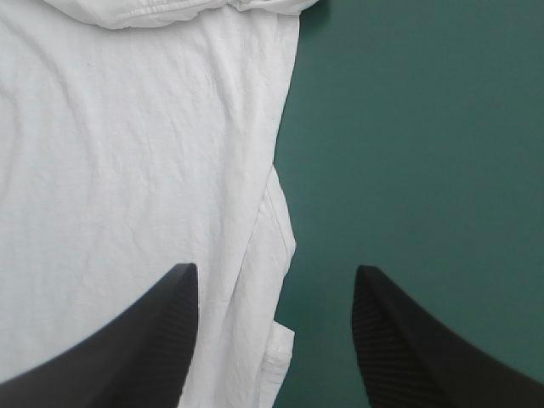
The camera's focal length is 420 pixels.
Q1. Say whether the point at <530, 361> sits closer to the lens than the point at <467, 376> does. Return a boolean.
A1. false

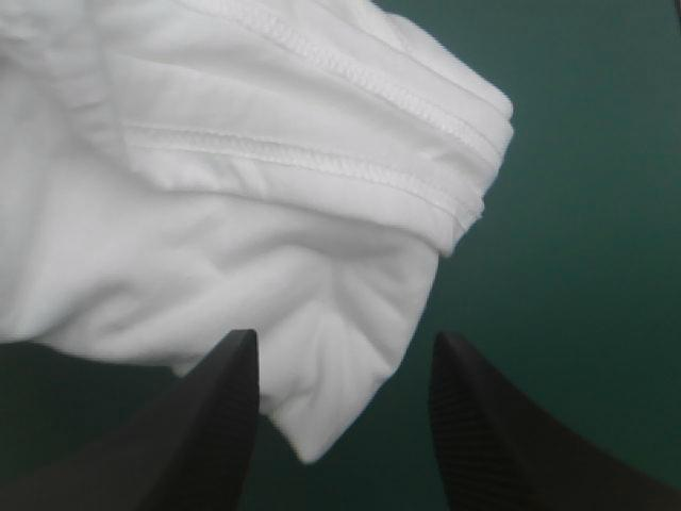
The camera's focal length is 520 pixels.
Q2. Say whether the point at <615, 242> sits closer to the lens than the point at <235, 382> does. Return a boolean.
A2. false

